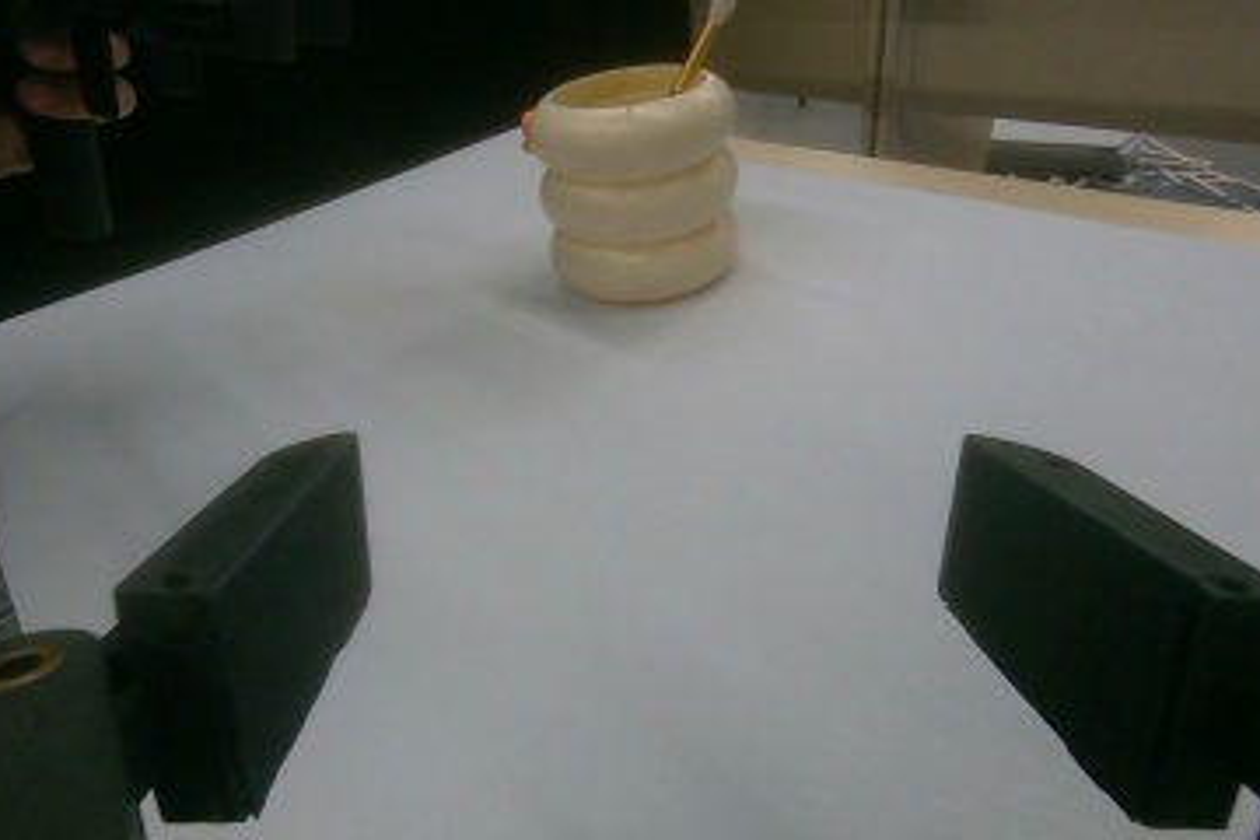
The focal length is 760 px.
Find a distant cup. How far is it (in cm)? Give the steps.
Location: (642, 187)
Opposite edges: (539, 190), (732, 180)
Size in pixels = sqrt((732 - 539)^2 + (190 - 180)^2) = 193 px
Physical size: about 9.7 cm
Depth = focal length * physical size / size in pixels = 760 * 9.7 / 193 = 38.2 cm
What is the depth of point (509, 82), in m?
1.052
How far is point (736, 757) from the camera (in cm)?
19.6
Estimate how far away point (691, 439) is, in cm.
30.4
